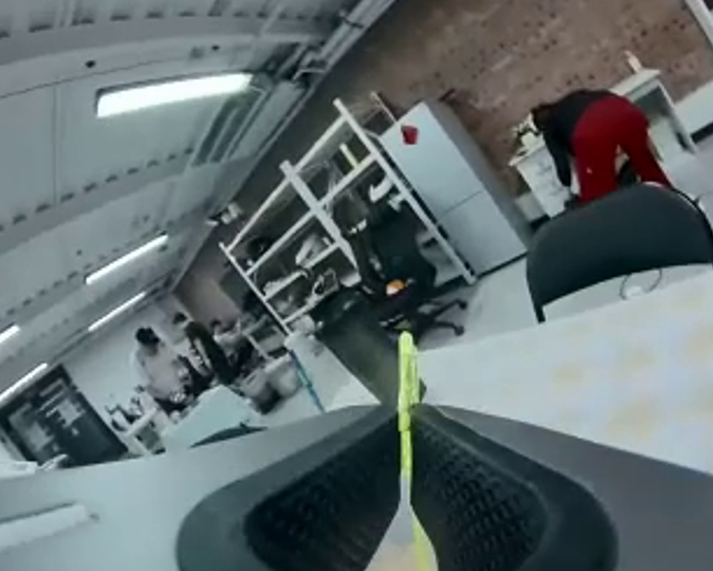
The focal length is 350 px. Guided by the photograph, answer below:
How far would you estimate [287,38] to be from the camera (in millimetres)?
2488

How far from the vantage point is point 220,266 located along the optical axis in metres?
5.372

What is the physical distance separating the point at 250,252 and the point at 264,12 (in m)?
2.957

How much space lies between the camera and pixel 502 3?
2.057m

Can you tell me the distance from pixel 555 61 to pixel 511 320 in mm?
2024

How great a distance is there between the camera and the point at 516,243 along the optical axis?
2.604m

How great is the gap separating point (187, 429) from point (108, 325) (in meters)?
3.299

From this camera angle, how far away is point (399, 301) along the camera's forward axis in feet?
8.482

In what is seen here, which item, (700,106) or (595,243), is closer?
(595,243)

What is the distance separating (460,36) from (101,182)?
3571mm

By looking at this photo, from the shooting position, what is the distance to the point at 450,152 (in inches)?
96.84

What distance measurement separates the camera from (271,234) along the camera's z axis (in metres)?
4.755

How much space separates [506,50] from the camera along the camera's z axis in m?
2.253

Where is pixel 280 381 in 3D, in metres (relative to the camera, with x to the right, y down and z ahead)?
(-0.862, 1.087, 4.047)

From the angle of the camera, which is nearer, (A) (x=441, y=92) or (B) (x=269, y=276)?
(A) (x=441, y=92)

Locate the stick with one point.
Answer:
[404,390]

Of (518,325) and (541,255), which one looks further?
(518,325)

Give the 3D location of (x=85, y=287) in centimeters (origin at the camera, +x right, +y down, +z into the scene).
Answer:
(-383.7, 14.8, 451.6)
